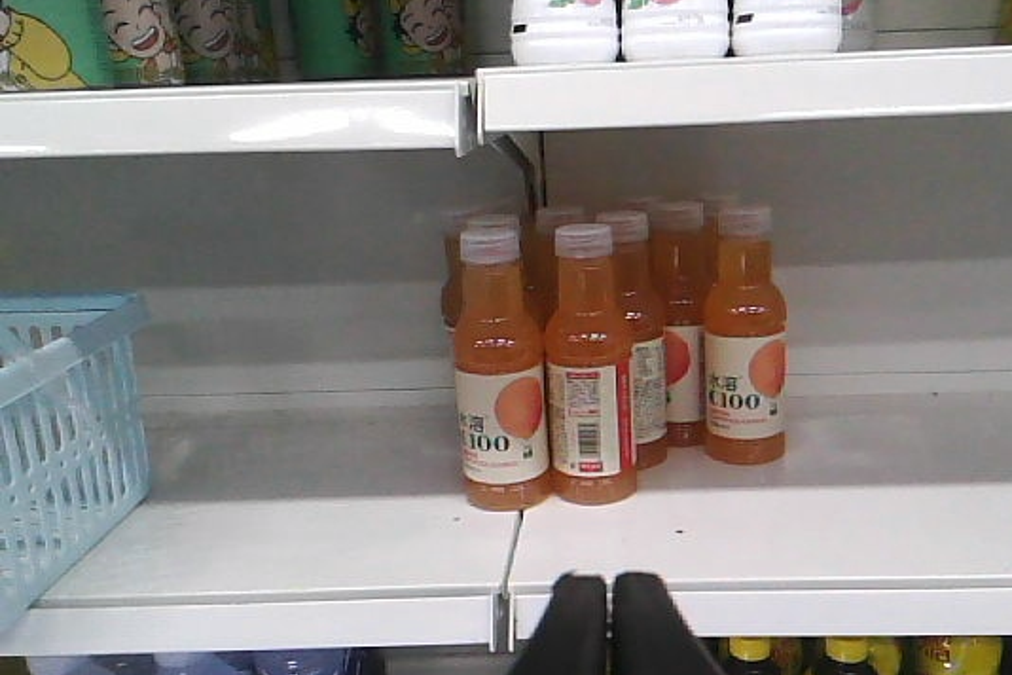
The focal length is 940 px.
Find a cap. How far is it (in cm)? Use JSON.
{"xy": [578, 239], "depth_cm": 63.1}
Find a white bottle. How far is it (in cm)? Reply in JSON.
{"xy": [561, 21], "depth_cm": 53.6}
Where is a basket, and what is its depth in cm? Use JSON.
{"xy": [72, 456], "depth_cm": 60.6}
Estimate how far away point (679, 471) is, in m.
0.73
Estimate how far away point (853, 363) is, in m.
0.88
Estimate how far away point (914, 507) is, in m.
0.66
